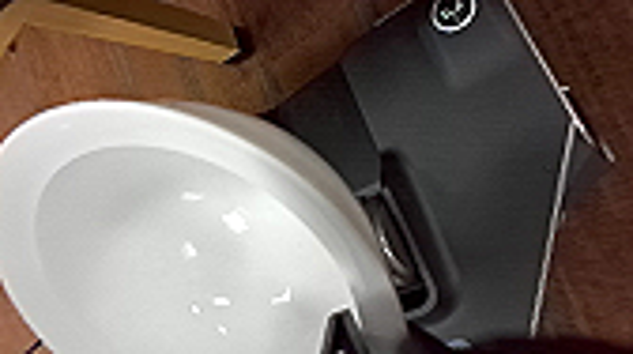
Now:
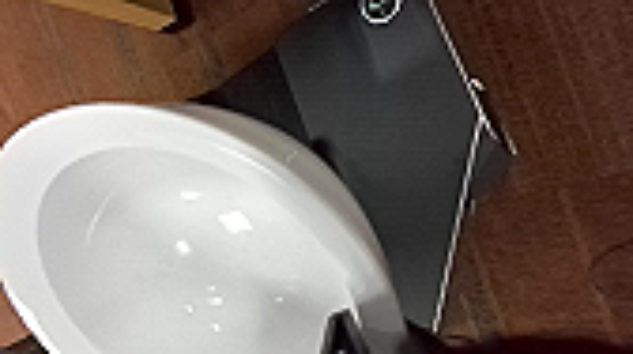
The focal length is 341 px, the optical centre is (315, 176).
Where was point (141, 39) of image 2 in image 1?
[205, 72]
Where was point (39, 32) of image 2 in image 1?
[115, 71]
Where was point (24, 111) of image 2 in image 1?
hidden
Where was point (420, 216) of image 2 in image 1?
[508, 228]
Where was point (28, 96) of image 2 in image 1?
hidden
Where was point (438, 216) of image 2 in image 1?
[531, 228]
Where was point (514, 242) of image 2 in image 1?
[608, 259]
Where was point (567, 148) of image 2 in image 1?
out of view
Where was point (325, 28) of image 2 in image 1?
[394, 41]
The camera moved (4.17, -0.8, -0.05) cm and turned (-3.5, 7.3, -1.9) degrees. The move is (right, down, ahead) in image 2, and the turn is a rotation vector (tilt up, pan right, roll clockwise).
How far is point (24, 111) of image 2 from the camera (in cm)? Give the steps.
Match in image 1: hidden, so can't triangulate
Depth by eye ≈ 134.8 cm
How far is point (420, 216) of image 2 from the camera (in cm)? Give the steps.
Match in image 1: (508, 228)
Lens distortion: small
With the camera's turn undone = (508, 228) rotated by (3.5, -7.3, 1.9) degrees = (452, 210)
Shift in x = 452 - 420 = 32 px
Pixels from centre = 452 - 315 = 137 px
Depth = (focal length × move right - pixels from centre × move ahead) / shift = (341 × 4.17 - 137 × (-0.05)) / 32 = (1421.97 - (-6.85)) / 32 = 1428.82 / 32 = 44.7 cm
